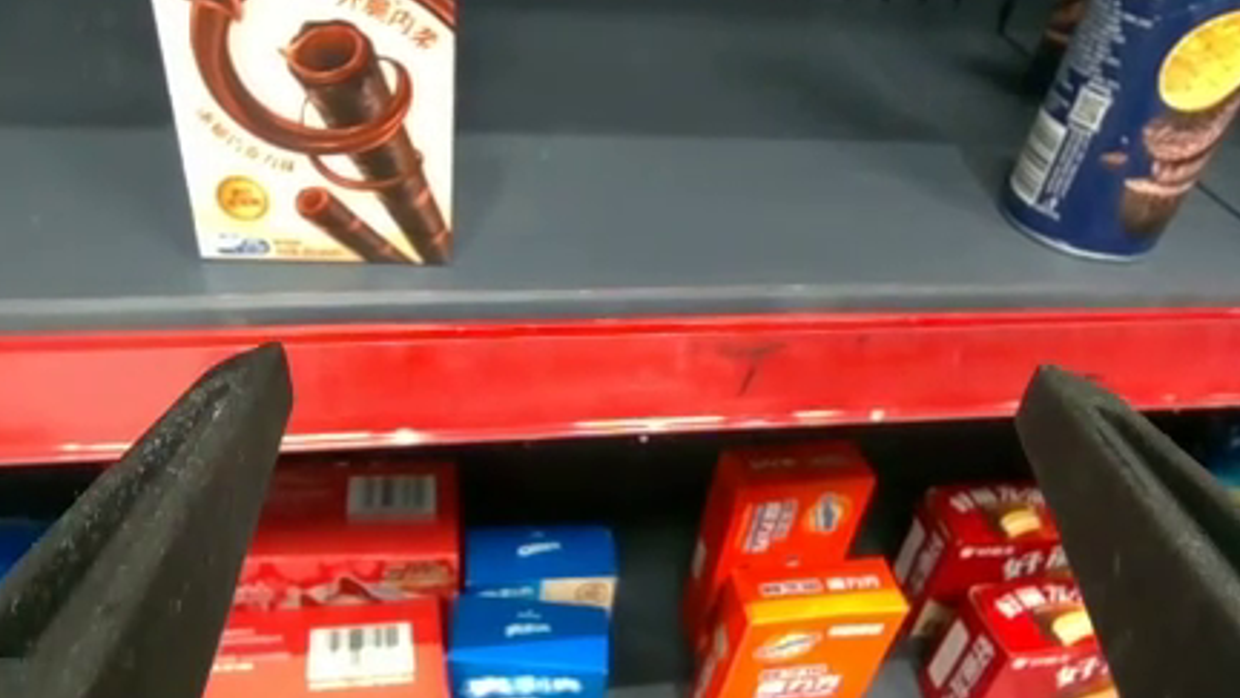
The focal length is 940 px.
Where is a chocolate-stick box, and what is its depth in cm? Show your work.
Position in the image: (299, 87)
Edges: (167, 87), (452, 87)
Size in pixels = 452 - 167 = 285 px
Actual size ≈ 8.5 cm
Depth = focal length * actual size / size in pixels = 940 * 8.5 / 285 = 28.0 cm
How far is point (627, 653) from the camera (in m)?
0.710
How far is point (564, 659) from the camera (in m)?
0.554
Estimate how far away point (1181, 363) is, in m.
0.378
